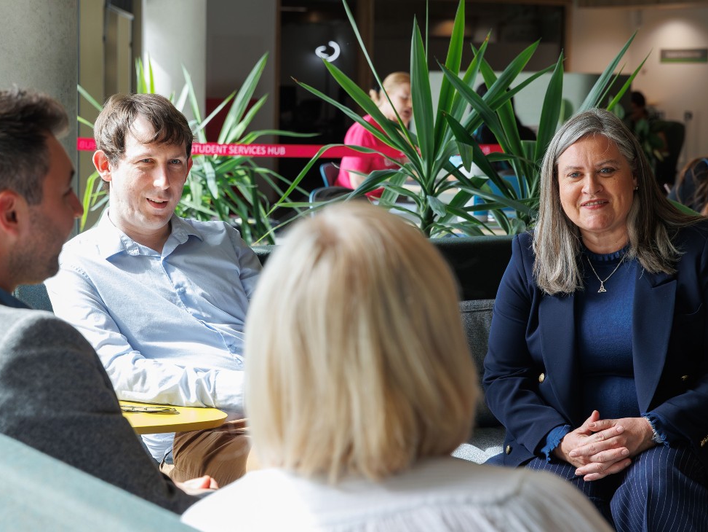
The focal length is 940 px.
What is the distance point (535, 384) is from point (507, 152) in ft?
3.99

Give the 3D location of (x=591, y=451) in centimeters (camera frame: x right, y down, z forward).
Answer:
(52, 41, 208)

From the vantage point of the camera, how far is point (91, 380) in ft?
3.98

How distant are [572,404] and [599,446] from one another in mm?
167

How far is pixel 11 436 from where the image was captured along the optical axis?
1.18 meters

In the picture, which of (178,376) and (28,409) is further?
(178,376)

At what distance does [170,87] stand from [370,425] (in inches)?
276

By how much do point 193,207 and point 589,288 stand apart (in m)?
1.96

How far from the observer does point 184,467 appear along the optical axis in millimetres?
2207

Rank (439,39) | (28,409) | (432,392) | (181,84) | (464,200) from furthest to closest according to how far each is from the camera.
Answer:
(439,39)
(181,84)
(464,200)
(28,409)
(432,392)

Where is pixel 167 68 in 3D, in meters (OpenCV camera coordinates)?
(-1.51, -1.60, 7.58)

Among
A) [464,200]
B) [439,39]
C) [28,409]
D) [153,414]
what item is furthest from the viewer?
[439,39]

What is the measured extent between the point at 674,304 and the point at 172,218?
1.28 metres

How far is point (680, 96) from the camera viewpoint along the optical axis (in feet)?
47.5

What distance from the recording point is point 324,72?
1067 centimetres

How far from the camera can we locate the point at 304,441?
2.97 ft

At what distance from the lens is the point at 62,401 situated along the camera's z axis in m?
1.18

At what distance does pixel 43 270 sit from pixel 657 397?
142 centimetres

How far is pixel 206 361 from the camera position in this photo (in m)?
2.31

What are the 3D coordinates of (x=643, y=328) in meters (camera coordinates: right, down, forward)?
(0.66, 0.14, 2.16)

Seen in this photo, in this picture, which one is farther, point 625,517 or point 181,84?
point 181,84

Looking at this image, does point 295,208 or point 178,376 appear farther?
point 295,208

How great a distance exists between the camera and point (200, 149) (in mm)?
4128
